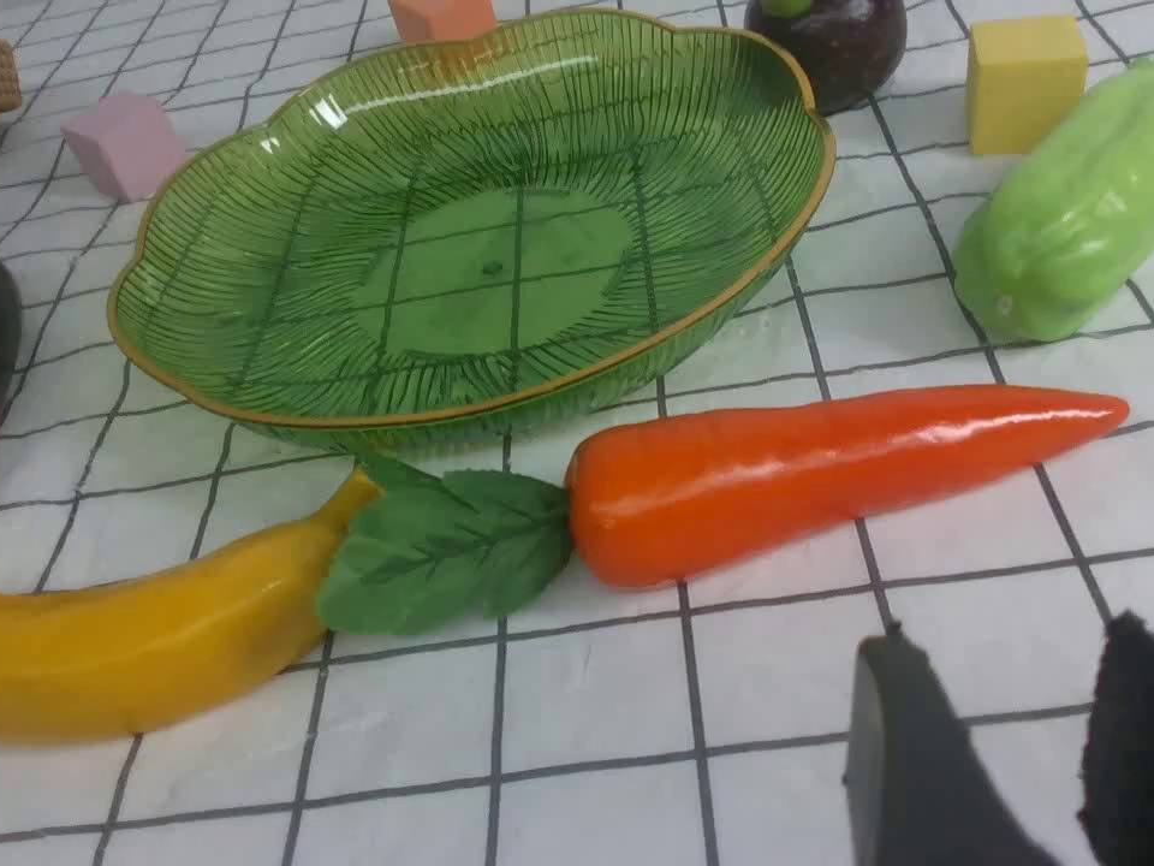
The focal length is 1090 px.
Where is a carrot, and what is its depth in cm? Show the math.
Pixel: (707, 485)
Edge pixels: (570, 521), (1108, 396)
Size in pixels = sqrt((1108 - 570)**2 + (521 - 396)**2) = 552 px
Real size ~ 14.2 cm
Depth = focal length * real size / size in pixels = 1090 * 14.2 / 552 = 28.0 cm
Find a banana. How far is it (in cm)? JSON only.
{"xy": [93, 663], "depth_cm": 26.4}
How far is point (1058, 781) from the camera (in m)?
0.227
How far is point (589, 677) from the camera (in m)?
0.268
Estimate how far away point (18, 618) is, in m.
0.275
